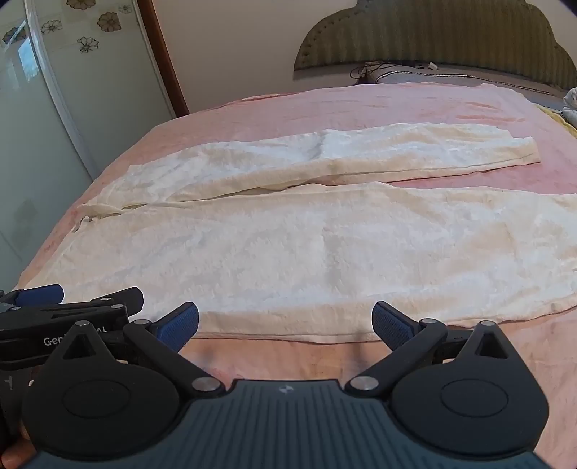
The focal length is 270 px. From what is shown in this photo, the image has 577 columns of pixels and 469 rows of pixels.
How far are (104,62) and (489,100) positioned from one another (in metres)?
1.725

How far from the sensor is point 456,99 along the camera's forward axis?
0.510 metres

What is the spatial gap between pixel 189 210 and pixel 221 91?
5.017 feet

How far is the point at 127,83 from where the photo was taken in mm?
1155

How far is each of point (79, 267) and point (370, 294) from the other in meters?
0.407

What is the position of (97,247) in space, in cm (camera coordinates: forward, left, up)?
(34.4, 30.6, -0.2)

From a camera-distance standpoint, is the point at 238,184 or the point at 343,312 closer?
the point at 343,312

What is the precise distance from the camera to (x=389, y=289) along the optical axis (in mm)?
218

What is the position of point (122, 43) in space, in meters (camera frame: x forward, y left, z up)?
(1.025, 1.021, 1.211)

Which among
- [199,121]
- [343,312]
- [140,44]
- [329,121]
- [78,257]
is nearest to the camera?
[343,312]

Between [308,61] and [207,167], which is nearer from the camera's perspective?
[207,167]

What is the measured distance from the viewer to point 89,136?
0.941 meters

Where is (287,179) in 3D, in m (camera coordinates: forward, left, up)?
(0.351, 0.007, 0.088)

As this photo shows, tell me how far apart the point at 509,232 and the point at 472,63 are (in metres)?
1.520

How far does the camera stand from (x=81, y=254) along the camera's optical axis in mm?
342

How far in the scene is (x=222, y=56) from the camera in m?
1.328

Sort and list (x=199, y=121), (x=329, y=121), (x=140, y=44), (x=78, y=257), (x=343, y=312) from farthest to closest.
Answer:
(x=140, y=44)
(x=199, y=121)
(x=329, y=121)
(x=78, y=257)
(x=343, y=312)

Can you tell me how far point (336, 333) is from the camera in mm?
202

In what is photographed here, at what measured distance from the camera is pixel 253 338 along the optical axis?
0.218 meters

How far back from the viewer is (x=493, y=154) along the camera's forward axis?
33.2 centimetres

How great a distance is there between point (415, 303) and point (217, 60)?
5.765ft

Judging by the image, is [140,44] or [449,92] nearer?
[449,92]

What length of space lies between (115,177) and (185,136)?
0.214 meters
